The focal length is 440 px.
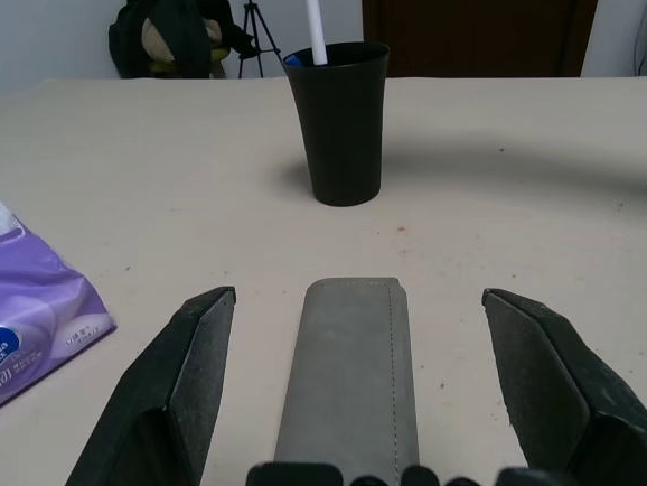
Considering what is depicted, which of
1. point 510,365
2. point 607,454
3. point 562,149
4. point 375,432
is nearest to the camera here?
point 607,454

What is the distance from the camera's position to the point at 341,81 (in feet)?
1.050

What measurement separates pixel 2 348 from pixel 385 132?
1.397 feet

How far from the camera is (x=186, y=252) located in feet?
1.147

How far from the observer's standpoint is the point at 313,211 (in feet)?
1.262

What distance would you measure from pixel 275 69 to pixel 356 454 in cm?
256.1

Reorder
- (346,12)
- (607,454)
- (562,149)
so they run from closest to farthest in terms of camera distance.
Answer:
(607,454) → (562,149) → (346,12)

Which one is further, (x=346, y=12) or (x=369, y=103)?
(x=346, y=12)

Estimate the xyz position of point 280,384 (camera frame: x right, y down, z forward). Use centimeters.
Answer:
(-2.3, 7.6, 23.2)

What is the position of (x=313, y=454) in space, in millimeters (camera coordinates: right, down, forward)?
(-4, 85, 174)

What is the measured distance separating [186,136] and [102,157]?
109mm

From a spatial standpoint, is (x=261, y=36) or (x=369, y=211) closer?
(x=369, y=211)

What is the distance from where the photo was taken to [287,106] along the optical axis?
642mm

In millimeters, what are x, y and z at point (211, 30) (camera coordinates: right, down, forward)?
(-407, -767, 1586)

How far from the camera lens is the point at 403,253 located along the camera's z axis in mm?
321

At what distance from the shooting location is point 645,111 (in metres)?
0.488

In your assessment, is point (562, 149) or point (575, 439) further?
point (562, 149)

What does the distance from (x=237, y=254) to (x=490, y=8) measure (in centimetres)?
227.9

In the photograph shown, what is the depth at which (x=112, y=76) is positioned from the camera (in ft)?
5.673

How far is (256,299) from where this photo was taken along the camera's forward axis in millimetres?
293

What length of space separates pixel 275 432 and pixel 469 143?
0.372m

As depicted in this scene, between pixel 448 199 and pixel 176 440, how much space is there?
0.337 m

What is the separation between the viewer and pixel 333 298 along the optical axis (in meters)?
0.248
